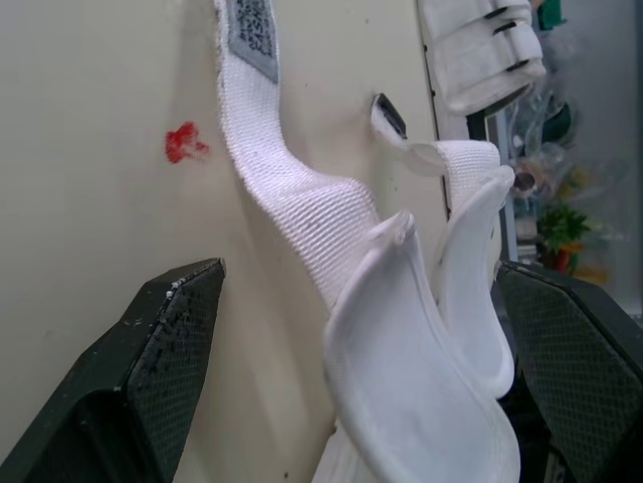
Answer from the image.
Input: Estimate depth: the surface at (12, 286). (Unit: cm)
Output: 6.5 centimetres from the camera.
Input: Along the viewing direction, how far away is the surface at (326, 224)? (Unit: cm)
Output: 8.3 centimetres or so.
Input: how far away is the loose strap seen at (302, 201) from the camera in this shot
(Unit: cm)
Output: I'd estimate 8.3 centimetres.
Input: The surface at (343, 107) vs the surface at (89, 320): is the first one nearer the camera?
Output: No.
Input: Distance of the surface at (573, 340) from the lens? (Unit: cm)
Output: 7.0 centimetres or so.
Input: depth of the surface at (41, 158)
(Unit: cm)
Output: The camera is 7.0 centimetres from the surface at (41, 158).
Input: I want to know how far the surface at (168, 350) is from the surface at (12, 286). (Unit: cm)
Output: About 2.7 centimetres, straight-line.
